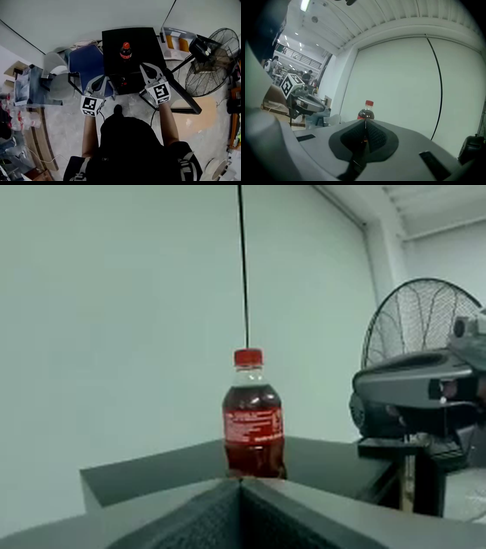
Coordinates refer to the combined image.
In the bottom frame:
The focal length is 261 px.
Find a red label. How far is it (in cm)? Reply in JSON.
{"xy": [254, 422], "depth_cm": 23.7}
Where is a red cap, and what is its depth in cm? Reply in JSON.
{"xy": [247, 360], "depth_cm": 26.1}
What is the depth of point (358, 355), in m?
1.92
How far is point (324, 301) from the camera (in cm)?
164.4
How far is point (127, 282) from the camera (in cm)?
78.5
